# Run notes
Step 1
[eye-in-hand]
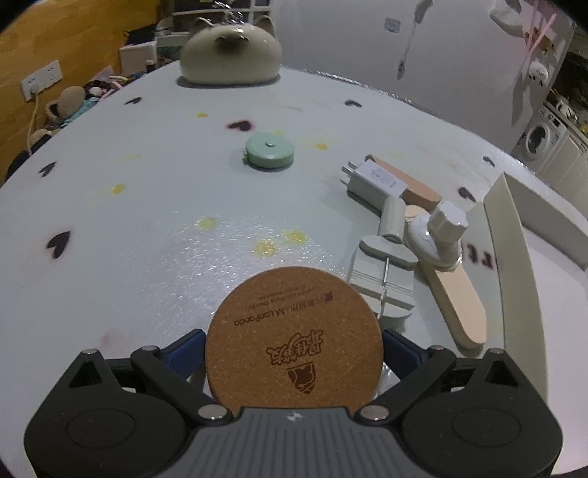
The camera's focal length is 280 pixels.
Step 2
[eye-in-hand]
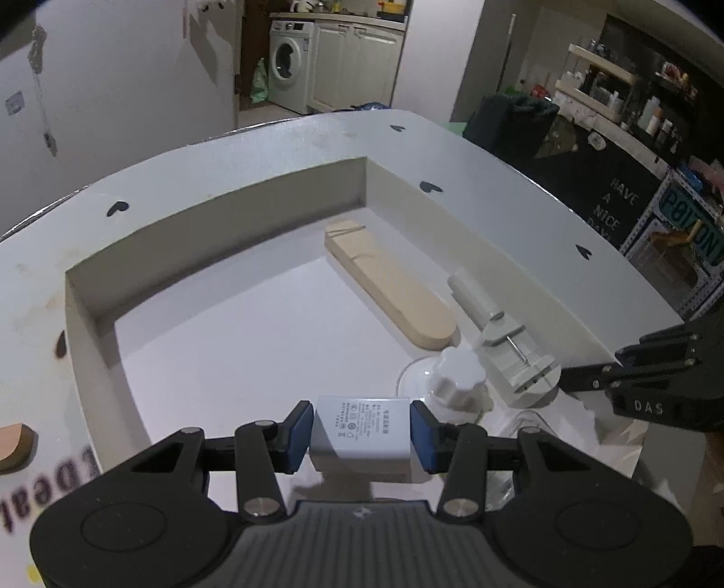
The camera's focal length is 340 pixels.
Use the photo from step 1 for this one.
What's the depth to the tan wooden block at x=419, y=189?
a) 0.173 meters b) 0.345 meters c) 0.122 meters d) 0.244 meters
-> d
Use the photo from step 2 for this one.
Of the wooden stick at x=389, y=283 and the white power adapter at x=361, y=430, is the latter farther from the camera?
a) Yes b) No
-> b
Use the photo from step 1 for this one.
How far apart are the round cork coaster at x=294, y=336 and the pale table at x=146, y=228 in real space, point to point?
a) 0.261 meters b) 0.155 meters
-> b
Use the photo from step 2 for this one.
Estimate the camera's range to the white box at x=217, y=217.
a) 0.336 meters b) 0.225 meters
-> b
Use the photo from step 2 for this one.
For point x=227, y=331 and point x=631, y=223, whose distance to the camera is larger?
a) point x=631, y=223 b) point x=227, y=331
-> a
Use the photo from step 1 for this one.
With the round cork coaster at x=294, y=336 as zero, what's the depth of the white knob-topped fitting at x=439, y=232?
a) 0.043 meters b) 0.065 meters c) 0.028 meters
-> b
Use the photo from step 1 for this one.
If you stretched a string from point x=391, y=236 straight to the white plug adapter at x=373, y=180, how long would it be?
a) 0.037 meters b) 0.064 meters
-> b
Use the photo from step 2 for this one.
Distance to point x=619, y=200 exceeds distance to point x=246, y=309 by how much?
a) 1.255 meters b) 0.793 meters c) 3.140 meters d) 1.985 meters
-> b
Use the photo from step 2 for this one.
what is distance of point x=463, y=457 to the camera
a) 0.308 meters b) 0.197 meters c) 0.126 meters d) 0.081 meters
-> d
